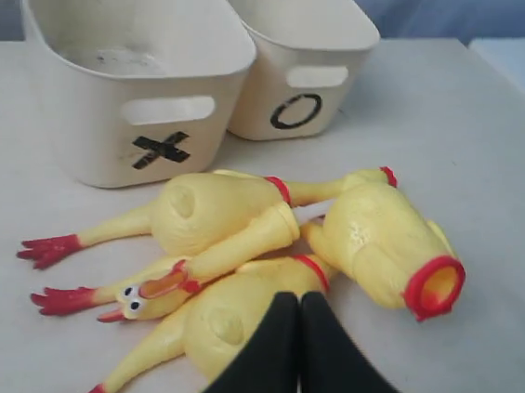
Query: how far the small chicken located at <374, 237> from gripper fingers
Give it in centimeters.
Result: 23.7 centimeters
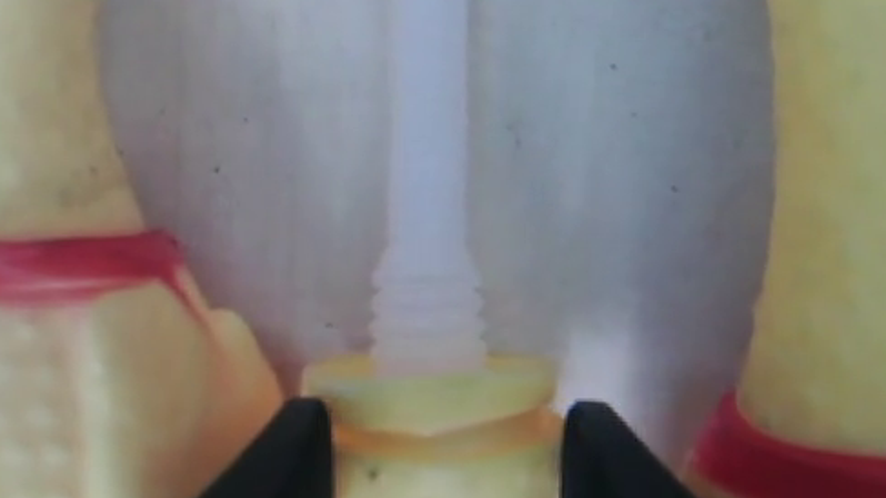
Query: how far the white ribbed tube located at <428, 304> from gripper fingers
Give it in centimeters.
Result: 3.2 centimeters
